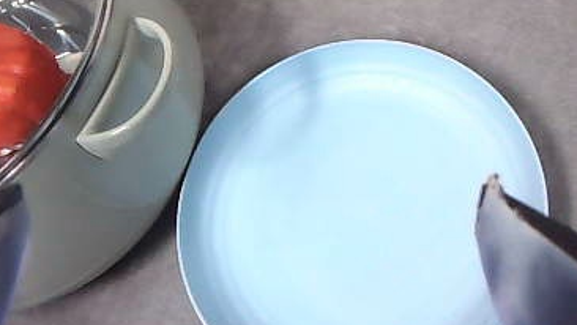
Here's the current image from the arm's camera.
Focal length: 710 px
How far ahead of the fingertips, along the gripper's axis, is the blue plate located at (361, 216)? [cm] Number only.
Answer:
22.3
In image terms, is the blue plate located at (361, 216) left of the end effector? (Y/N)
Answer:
N
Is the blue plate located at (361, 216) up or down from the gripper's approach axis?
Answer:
down
